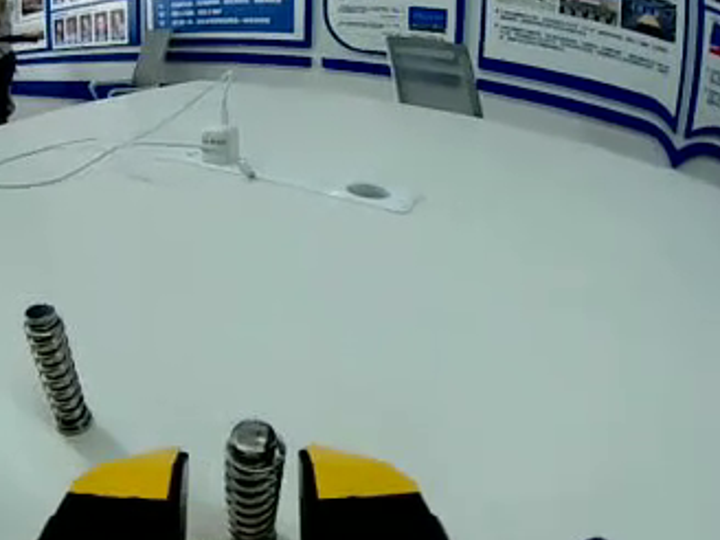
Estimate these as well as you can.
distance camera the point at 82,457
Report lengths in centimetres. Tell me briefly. The z-distance from the camera to the point at 82,457 is 14.4 cm.
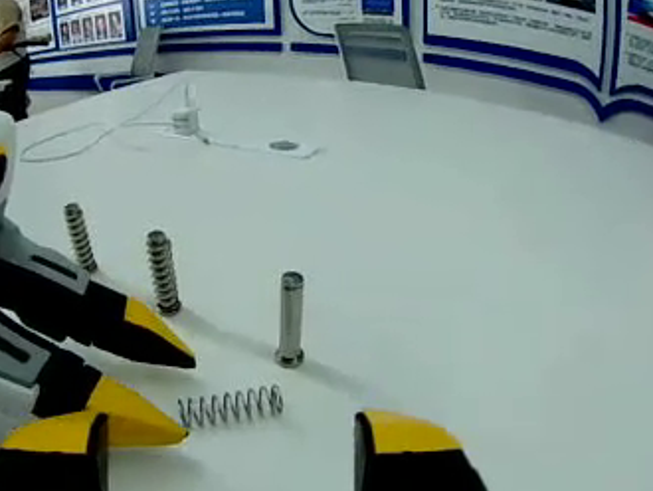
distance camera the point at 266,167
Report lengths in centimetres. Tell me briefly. The z-distance from the camera to the point at 266,167 is 49.4 cm.
